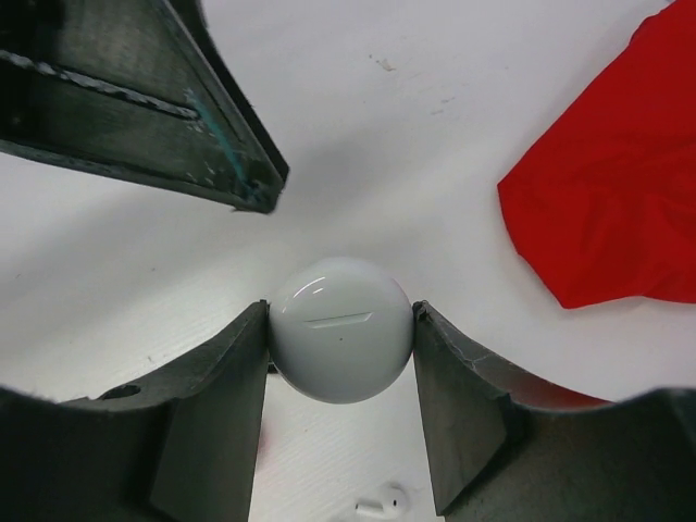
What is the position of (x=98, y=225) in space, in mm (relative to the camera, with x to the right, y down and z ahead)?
(-203, -30, 342)

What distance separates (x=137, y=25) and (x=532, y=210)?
28.1 centimetres

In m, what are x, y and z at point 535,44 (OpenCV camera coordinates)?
(0.173, -0.201, 0.386)

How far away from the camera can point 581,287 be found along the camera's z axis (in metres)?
0.285

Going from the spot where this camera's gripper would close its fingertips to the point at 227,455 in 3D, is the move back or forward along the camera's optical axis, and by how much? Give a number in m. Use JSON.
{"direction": "back", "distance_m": 0.058}

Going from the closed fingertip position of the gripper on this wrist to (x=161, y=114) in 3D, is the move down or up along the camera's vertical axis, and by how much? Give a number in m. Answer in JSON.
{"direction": "up", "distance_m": 0.059}

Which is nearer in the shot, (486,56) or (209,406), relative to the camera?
(209,406)

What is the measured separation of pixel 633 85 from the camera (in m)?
0.316

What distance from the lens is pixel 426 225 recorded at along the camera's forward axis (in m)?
0.334

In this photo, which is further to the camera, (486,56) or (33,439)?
(486,56)

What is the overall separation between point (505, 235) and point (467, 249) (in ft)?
0.107

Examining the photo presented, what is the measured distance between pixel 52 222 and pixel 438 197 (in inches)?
12.42

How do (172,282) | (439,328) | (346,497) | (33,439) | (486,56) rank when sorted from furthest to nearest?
(486,56) → (172,282) → (346,497) → (439,328) → (33,439)

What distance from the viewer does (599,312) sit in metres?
0.308

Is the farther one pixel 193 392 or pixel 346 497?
pixel 346 497

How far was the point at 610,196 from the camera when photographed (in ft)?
0.978

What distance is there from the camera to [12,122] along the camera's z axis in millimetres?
111

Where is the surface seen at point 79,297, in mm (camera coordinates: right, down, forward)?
(-206, 27, 323)

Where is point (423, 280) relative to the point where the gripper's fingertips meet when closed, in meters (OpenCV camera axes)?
(0.059, -0.004, 0.171)

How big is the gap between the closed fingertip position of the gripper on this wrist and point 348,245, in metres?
0.183

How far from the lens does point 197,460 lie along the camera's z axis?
73 millimetres

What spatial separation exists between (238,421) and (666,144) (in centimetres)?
33.5

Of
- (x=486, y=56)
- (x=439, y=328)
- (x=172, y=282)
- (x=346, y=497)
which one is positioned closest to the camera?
(x=439, y=328)

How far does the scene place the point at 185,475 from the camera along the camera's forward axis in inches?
2.69

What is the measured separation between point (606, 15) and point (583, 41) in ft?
0.129

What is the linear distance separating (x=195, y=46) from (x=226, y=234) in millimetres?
230

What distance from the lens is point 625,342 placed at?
301mm
